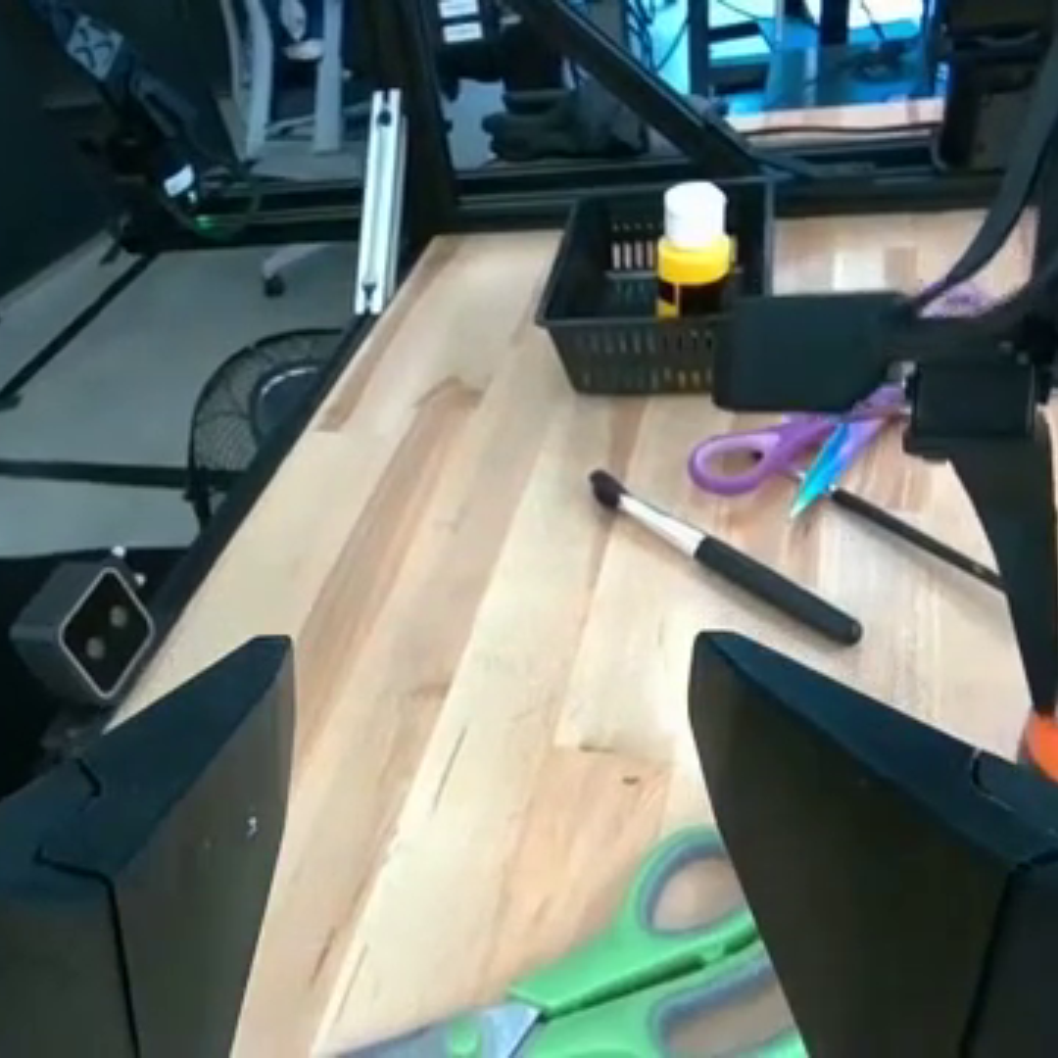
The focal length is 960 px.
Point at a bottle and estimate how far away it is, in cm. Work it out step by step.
Pixel: (695, 248)
Opposite edges: (695, 183), (695, 312)
Apparent size = 312 − 183 = 129 px
Real size ≈ 5.9 cm
Distance from the camera = focal length × real size ÷ apparent size = 960 × 5.9 ÷ 129 = 43.9 cm
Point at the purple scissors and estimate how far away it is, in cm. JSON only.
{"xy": [777, 445], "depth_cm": 43.0}
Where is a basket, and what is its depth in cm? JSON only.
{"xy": [636, 354], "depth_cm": 47.6}
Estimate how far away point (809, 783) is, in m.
0.09
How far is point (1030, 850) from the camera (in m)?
0.06
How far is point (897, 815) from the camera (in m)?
0.07
